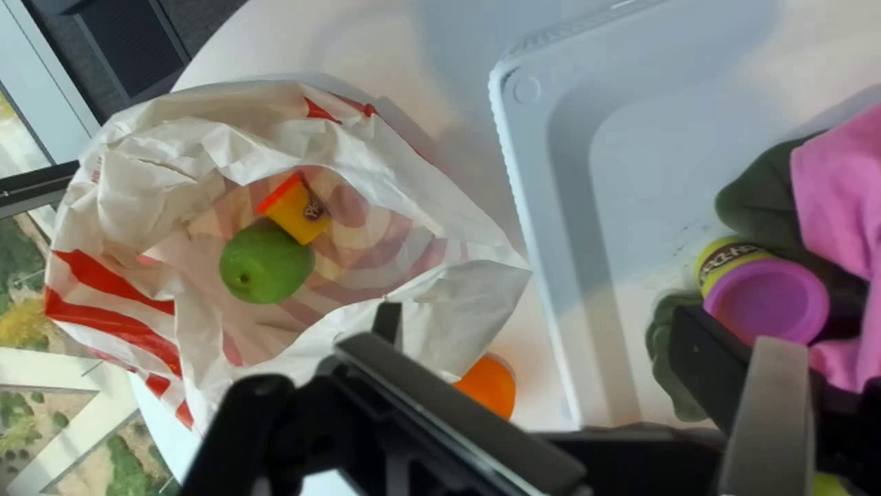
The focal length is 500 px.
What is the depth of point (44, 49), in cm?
133.7
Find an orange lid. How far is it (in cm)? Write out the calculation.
Position in the image: (280, 194)
Endpoints: (257, 211), (301, 175)
Span in the image = √((301 - 257)² + (211 - 175)²) = 57 px
True span ≈ 5.3 cm
Distance from the camera = focal length · true span / span in the image = 500 · 5.3 / 57 = 46.5 cm
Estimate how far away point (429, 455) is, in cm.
8.7
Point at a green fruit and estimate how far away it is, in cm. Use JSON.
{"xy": [267, 265], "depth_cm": 47.3}
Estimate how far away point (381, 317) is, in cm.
14.0
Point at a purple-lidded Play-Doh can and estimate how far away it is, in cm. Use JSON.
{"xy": [767, 303], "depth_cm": 24.0}
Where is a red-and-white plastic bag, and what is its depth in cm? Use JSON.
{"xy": [130, 200], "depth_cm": 39.3}
